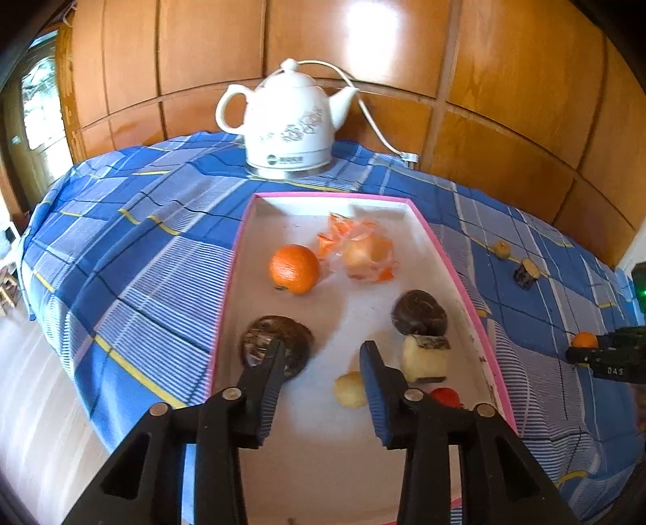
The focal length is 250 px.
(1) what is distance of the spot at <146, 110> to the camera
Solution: 50.8 centimeters
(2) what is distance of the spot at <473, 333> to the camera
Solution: 16.4 centimeters
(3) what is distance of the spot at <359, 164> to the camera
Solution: 42.7 centimeters
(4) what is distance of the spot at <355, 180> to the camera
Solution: 36.5 centimeters
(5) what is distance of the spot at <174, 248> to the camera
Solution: 24.2 centimeters
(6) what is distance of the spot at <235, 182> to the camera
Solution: 34.9 centimeters
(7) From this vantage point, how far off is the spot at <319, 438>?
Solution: 12.9 centimeters
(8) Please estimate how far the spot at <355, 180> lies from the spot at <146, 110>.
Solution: 75.0 centimeters
